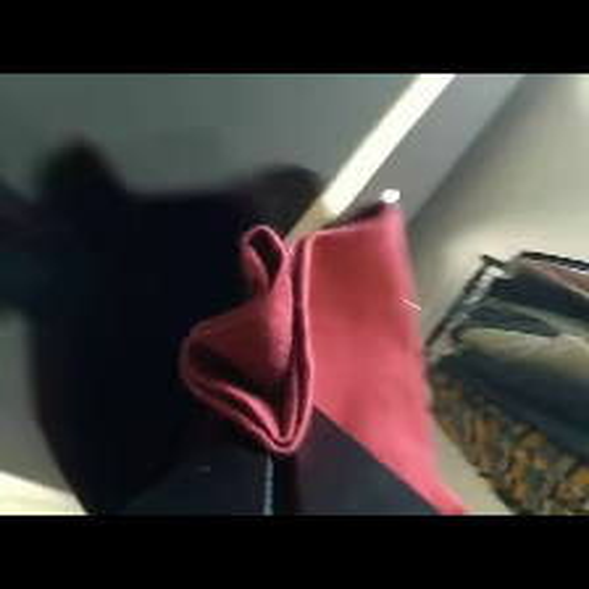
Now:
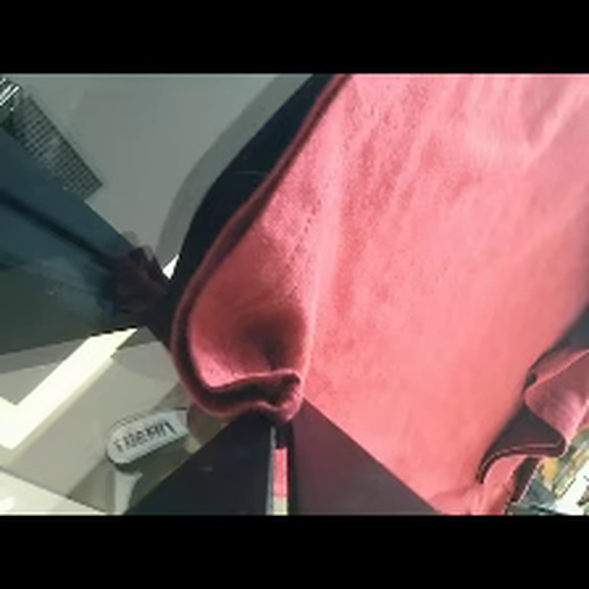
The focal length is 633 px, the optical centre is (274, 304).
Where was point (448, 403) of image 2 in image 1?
out of view
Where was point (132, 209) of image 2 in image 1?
out of view
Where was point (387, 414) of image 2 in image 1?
out of view
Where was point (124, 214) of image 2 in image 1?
out of view
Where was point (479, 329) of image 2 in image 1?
out of view
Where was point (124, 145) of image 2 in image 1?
out of view
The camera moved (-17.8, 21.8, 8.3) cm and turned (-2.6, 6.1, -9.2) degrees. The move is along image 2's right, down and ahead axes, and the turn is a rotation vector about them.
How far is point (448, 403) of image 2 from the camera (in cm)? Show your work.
In image 1: out of view, so can't triangulate
Estimated depth ≈ 32.0 cm
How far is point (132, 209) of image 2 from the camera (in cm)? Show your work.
In image 1: out of view, so can't triangulate
Estimated depth ≈ 13.4 cm
